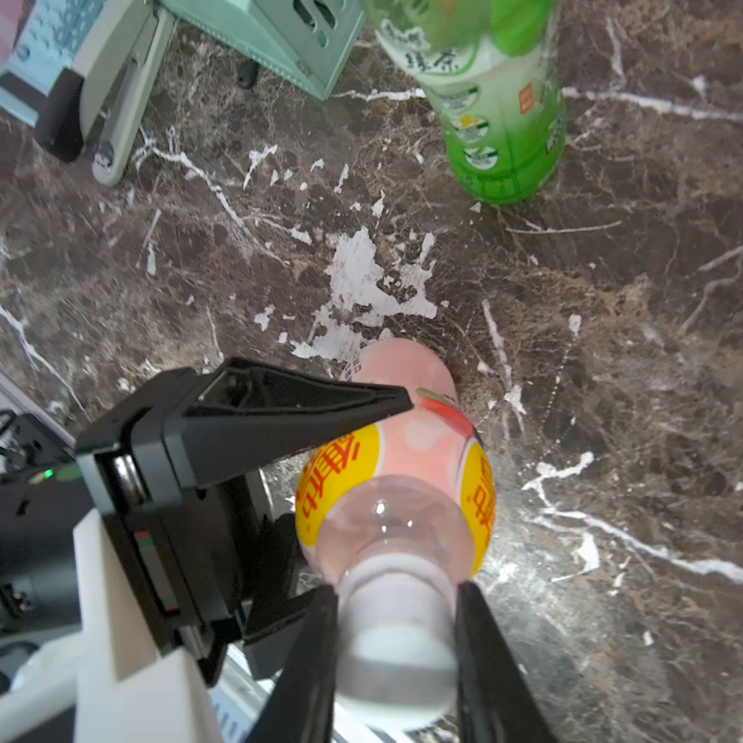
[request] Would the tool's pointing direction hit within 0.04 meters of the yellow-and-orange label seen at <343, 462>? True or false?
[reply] True
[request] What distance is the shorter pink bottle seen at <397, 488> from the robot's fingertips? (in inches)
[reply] 1.3
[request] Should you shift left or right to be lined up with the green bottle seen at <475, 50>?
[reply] right
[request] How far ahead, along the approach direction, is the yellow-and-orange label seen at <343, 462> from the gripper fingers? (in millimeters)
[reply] 45
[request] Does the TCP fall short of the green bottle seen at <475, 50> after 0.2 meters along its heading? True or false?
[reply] False
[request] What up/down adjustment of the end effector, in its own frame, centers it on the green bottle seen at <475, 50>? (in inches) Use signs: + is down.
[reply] -4.5
